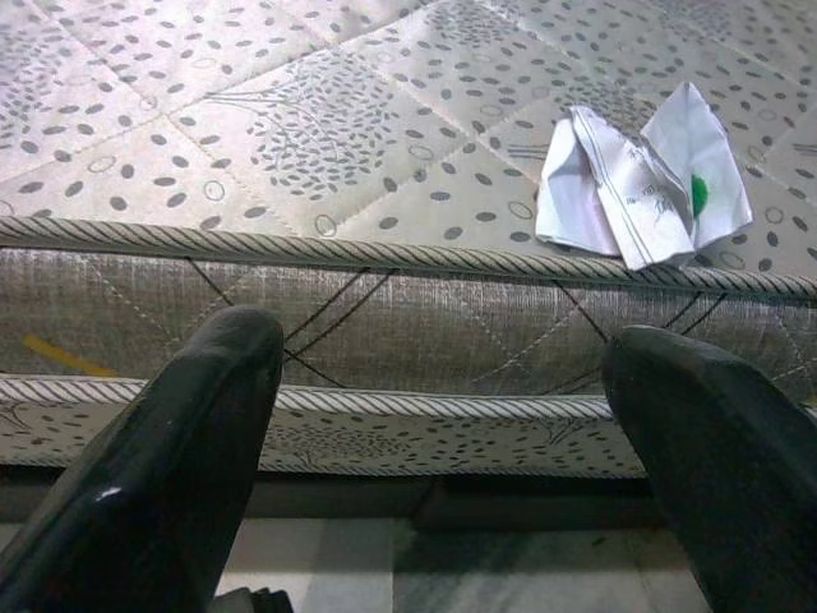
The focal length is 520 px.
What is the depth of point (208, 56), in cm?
27.1
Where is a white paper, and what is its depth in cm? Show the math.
Location: (614, 194)
Edge pixels: (538, 203), (734, 162)
Apparent size = √((734 - 538)² + (203 - 162)²) = 200 px
Real size ≈ 8.3 cm
Distance = focal length · real size / apparent size = 520 · 8.3 / 200 = 21.6 cm
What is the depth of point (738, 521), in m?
0.066
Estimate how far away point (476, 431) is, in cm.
28.7
